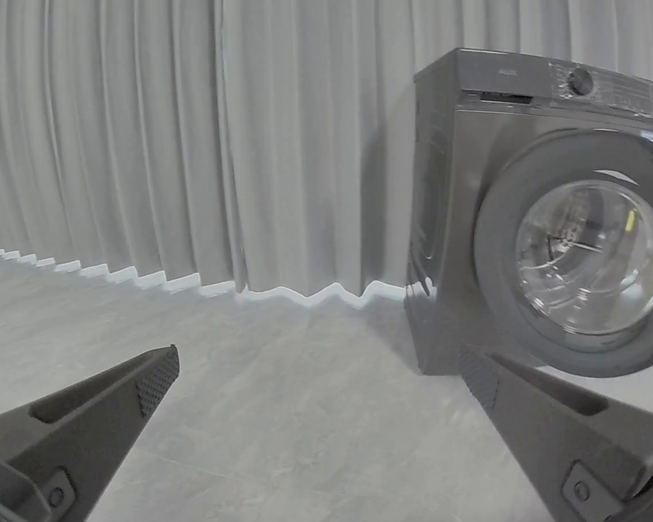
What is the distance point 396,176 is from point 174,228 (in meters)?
0.909

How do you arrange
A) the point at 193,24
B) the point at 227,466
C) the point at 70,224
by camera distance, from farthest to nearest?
1. the point at 70,224
2. the point at 193,24
3. the point at 227,466

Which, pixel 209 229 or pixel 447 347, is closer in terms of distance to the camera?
pixel 447 347

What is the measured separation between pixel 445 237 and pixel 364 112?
19.89 inches

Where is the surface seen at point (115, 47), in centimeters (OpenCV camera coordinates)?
(-83.6, -80.3, 80.3)

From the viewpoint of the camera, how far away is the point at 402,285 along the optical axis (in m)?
1.200

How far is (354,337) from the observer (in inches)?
39.84

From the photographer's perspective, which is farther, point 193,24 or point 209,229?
point 209,229

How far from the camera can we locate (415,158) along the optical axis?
0.924m

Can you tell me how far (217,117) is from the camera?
3.066 ft

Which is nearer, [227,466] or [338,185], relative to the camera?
[227,466]

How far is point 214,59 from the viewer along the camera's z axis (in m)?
0.836

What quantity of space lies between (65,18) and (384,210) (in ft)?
5.380

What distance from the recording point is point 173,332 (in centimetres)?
100.2

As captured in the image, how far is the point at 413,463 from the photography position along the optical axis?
0.614 metres

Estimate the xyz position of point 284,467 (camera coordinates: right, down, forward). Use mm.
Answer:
(-86, 469, 616)

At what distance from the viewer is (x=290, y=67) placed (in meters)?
0.807

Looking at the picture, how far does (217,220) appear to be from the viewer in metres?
1.116

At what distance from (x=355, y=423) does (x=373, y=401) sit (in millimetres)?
83

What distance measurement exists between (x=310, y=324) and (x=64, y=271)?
1397 mm

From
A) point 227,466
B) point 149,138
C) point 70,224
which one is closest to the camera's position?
point 227,466

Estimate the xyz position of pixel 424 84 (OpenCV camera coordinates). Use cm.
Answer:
(28.0, -47.6, 70.7)

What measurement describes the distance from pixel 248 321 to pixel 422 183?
76.3 centimetres
